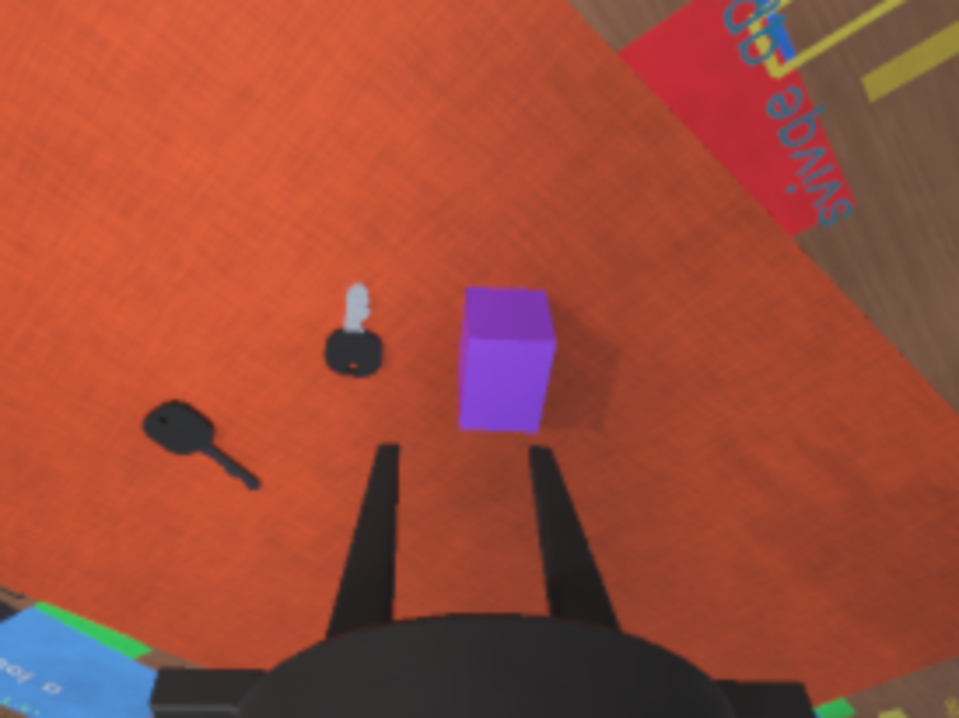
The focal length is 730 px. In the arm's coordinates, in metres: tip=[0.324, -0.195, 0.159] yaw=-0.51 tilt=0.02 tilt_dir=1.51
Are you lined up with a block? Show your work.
Block: at (505, 359)
Spot straight below the gripper: (453, 198)
Gap right in the picture: about 0.018 m
Gap up in the picture: about -0.041 m
Picture right, in the arm's axes = (cos(yaw), sin(yaw)) = (cos(-0.51), sin(-0.51)) = (0.873, -0.488)
Picture up, in the arm's axes = (-sin(yaw), cos(yaw)) = (0.488, 0.873)
Move = gap right * picture right + gap up * picture up = 0.018 * (0.873, -0.488) + (-0.041) * (0.488, 0.873) = (-0.004, -0.045) m
Goal = tip + move = (0.324, -0.195) + (-0.004, -0.045) = (0.320, -0.240) m
Length of the move = sqrt((-0.004)^2 + (-0.045)^2) = 0.045 m
Lined up (within 0.02 m)? 0.045 >= 0.02, so no
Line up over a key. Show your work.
Key: at (355, 337)
Spot straight below the gripper: (453, 198)
Gap right in the picture: about -0.032 m
Gap up in the picture: about -0.055 m
Picture right, in the arm's axes = (cos(yaw), sin(yaw)) = (cos(-0.51), sin(-0.51)) = (0.873, -0.488)
Picture up, in the arm's axes = (-sin(yaw), cos(yaw)) = (0.488, 0.873)
Move = gap right * picture right + gap up * picture up = -0.032 * (0.873, -0.488) + (-0.055) * (0.488, 0.873) = (-0.055, -0.032) m
Goal = tip + move = (0.324, -0.195) + (-0.055, -0.032) = (0.269, -0.227) m
Length of the move = sqrt((-0.055)^2 + (-0.032)^2) = 0.064 m
Lined up before the move (within 0.02 m)? 0.064 >= 0.02, so no
